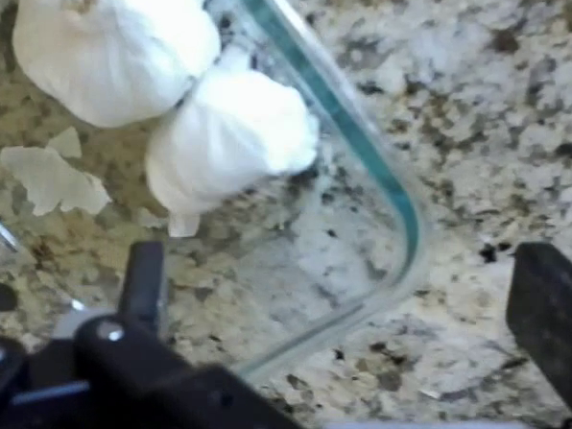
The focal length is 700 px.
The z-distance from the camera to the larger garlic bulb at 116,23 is 19.1 cm.
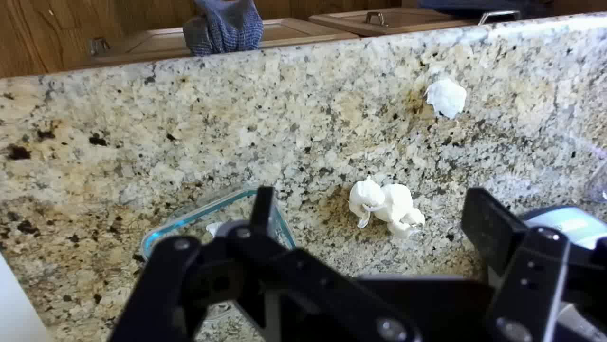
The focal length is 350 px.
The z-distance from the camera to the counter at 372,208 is 47.6 cm.
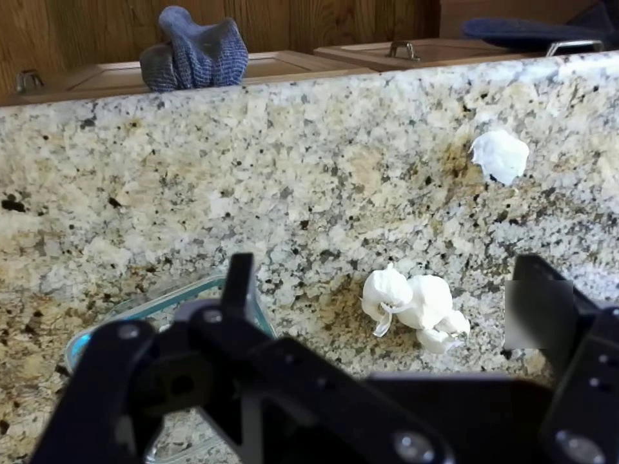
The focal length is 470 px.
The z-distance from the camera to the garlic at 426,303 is 47.0 cm.
